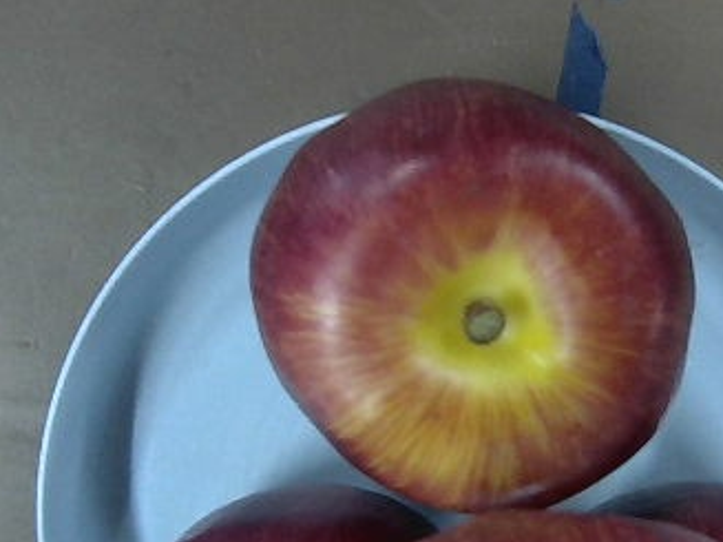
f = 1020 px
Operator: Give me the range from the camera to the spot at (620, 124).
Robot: 222 mm
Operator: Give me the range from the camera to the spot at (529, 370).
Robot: 158 mm
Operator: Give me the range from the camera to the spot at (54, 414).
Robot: 222 mm
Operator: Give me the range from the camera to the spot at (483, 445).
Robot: 159 mm
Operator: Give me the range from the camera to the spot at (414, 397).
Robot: 160 mm
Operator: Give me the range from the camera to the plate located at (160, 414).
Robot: 235 mm
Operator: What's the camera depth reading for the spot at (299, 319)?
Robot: 164 mm
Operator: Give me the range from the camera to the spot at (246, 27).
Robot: 231 mm
